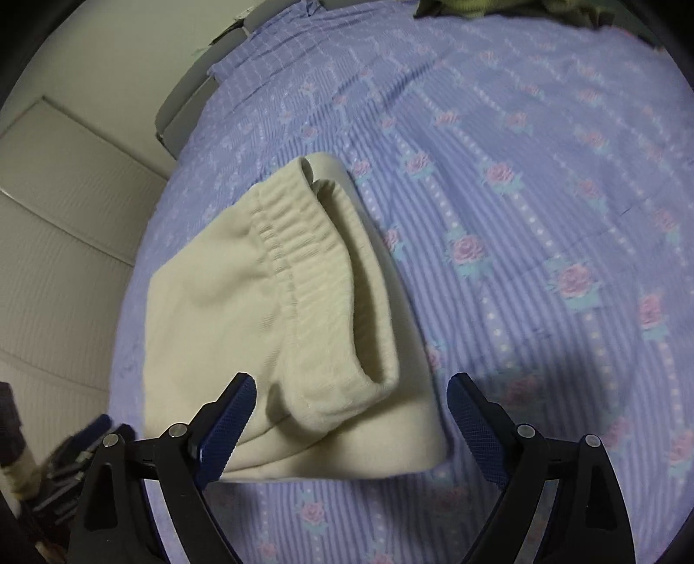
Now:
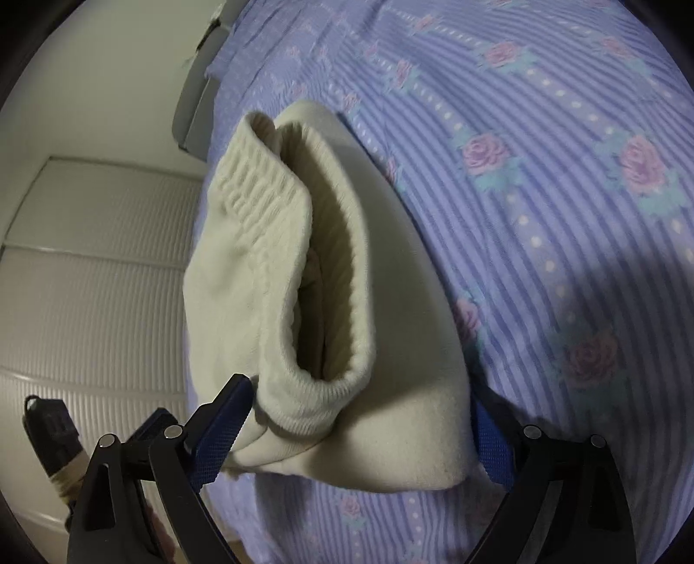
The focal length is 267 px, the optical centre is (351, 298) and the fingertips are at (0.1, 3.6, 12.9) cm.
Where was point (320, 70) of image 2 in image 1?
[334, 120]
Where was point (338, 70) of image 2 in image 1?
[357, 132]
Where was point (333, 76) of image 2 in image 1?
[352, 136]
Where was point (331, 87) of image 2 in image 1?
[347, 146]
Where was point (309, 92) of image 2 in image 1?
[319, 138]
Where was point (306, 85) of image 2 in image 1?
[316, 129]
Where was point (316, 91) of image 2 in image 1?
[327, 141]
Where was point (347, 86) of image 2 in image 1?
[363, 151]
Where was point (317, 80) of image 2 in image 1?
[330, 130]
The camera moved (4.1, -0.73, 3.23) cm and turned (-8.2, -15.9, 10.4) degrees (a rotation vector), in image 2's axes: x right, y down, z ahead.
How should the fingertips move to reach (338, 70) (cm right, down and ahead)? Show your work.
Same point in image 1: (357, 132)
Lens distortion: large, but it has little effect on this depth
Without the rotation = (357, 132) rotated by (8.2, 15.9, -10.4) degrees = (399, 62)
Parallax in x = 399 - 338 = 61 px
Pixels from centre = 399 - 351 = 48 px
Depth = (focal length * move right - pixels from centre * move ahead) / parallax = (267 * 4.1 - 48 * 3.23) / 61 = (1094.7 - 155.04) / 61 = 939.66 / 61 = 15.4 cm
Right of the camera: about -1.0 cm
Down from the camera: about -18.1 cm
From the fingertips = (right, down, depth) - fingertips = (-1.0, -18.1, 15.4) - (0.1, 3.6, 12.9) = (-1.1, -21.7, 2.5) cm
Between the fingers? no
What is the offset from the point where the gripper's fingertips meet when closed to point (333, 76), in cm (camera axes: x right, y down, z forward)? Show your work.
Same point in image 1: (352, 136)
Lens distortion: large, but it has little effect on this depth
Without the rotation = (352, 136) rotated by (8.2, 15.9, -10.4) degrees = (394, 69)
Parallax in x = 394 - 333 = 61 px
Pixels from centre = 394 - 351 = 43 px
Depth = (focal length * move right - pixels from centre * move ahead) / parallax = (267 * 4.1 - 43 * 3.23) / 61 = (1094.7 - 138.89) / 61 = 955.81 / 61 = 15.7 cm
Right of the camera: about -1.4 cm
Down from the camera: about -17.7 cm
From the fingertips = (right, down, depth) - fingertips = (-1.4, -17.7, 15.7) - (0.1, 3.6, 12.9) = (-1.5, -21.3, 2.8) cm
Between the fingers? no
